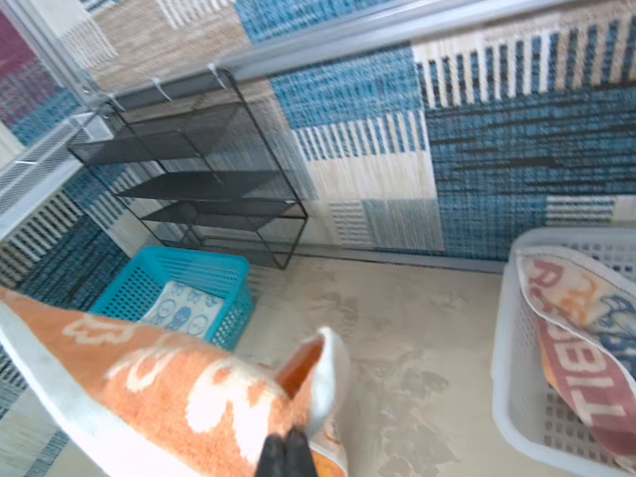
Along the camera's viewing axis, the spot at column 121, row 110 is 0.678 meters out.
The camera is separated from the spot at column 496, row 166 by 0.531 meters.
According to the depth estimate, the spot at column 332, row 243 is 0.783 meters from the camera.
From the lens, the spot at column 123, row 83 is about 0.682 meters away.
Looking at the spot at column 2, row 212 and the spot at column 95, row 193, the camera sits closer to the spot at column 2, row 212.
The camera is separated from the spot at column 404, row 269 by 0.663 meters.
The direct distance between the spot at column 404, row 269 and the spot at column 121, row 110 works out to 0.602 meters.
